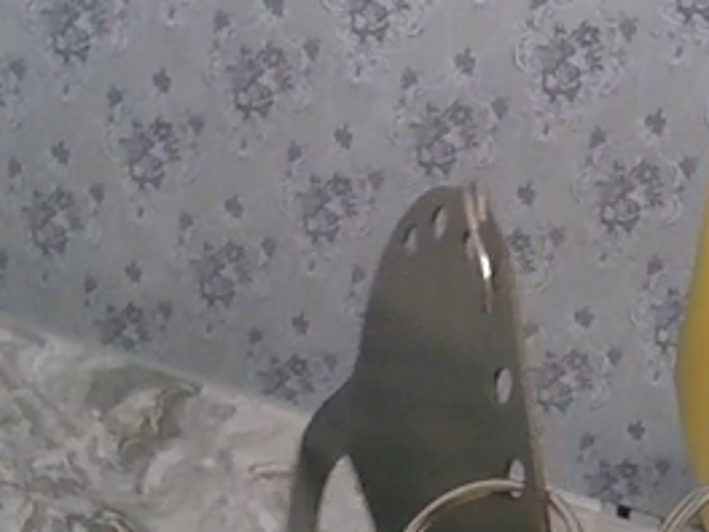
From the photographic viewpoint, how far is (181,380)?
2.083ft

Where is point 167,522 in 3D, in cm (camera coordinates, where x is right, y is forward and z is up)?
(-9.0, 51.7, -12.5)

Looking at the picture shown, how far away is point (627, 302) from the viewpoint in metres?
0.646

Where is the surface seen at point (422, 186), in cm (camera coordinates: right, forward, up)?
(4.3, 65.2, 4.8)

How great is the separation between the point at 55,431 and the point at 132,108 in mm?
216

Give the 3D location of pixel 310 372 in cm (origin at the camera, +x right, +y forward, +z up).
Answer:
(-2.9, 71.5, -7.2)

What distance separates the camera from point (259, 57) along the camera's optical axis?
2.126 feet

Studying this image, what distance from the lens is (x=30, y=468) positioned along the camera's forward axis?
532 millimetres

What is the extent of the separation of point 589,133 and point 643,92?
1.50 inches

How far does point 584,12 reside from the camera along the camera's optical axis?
1.948ft

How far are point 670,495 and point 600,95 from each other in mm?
273

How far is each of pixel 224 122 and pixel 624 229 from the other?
25.3 cm

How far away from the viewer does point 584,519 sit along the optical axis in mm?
596

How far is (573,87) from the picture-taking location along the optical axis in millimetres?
609

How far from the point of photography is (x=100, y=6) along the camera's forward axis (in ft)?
2.163

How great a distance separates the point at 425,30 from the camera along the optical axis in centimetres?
61.9

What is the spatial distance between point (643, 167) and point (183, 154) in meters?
0.283
